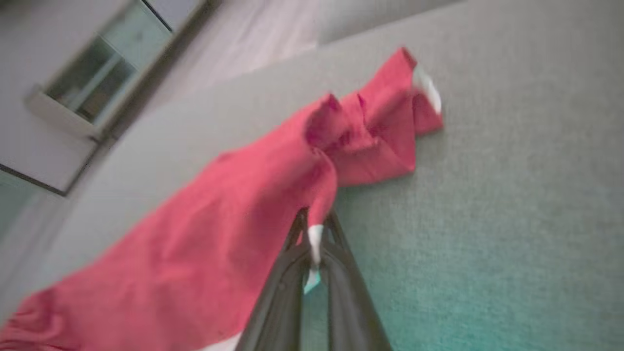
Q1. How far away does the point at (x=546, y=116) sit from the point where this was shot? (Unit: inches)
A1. Its depth is about 5.0in.

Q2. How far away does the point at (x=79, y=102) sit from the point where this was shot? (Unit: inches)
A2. Its depth is about 60.6in.

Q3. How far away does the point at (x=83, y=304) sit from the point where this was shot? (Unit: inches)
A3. Its depth is about 6.7in.

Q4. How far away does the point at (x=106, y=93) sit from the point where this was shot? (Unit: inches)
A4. Its depth is about 65.7in.

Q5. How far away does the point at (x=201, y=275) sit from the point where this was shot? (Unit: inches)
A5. Its depth is about 5.7in.

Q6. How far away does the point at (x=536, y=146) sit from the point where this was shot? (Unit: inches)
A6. Its depth is about 4.8in.

